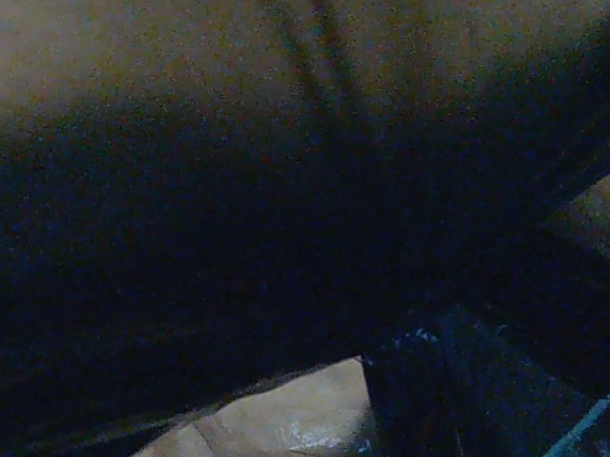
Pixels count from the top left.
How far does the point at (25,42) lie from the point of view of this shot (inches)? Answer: Looks like 3.7 inches.
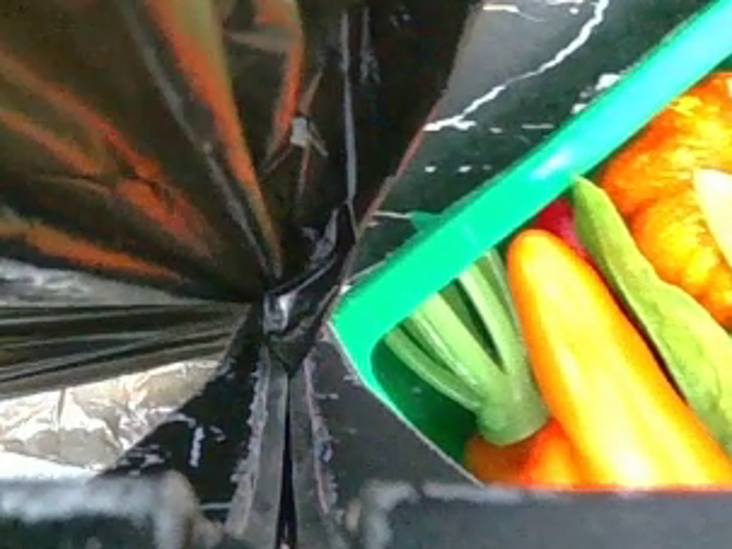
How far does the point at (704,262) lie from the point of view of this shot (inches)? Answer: Looks like 9.1 inches.
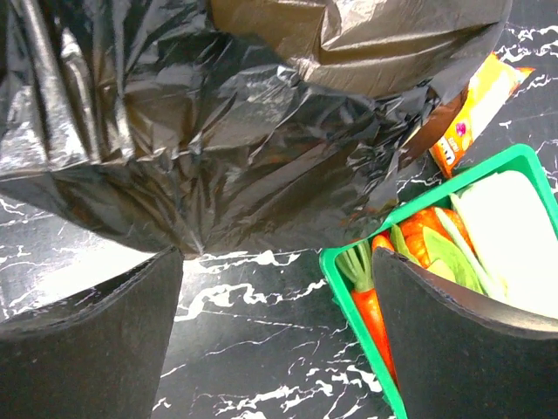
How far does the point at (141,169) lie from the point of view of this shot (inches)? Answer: Looks like 3.7 inches.
